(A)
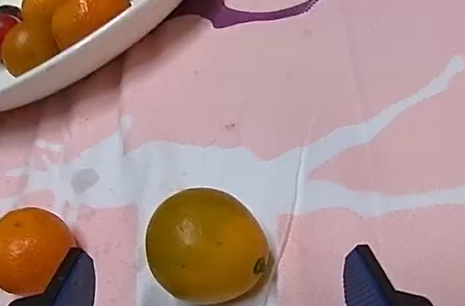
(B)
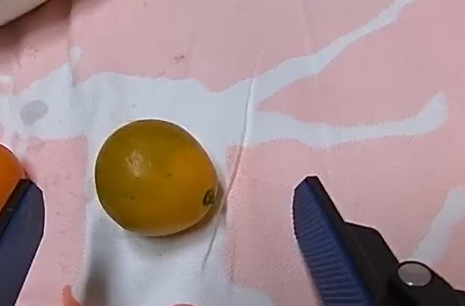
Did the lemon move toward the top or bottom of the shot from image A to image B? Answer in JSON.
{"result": "top"}
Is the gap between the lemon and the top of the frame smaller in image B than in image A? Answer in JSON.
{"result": "yes"}
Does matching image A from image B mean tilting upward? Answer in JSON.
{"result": "yes"}
